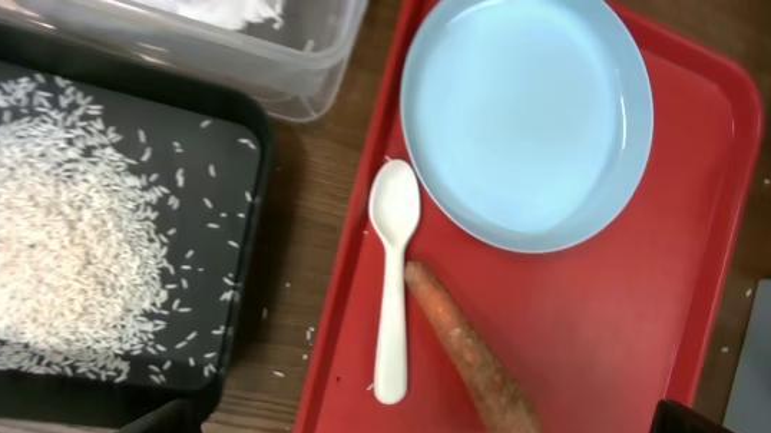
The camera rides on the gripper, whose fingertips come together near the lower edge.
Operator: Say whether the arm needs to shift left or right to align with the plate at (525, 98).
Robot: Right.
Operator: Between the white spoon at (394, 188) and the black tray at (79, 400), which sits closer to the tool tip?
Robot: The white spoon.
Operator: Where's the orange carrot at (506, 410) relative to the claw, left or right?
Robot: Right.
Operator: How far vertically does the plate sit from the gripper's forward line, in the gripper's own frame? No need to be exact.
Robot: 31 mm up.
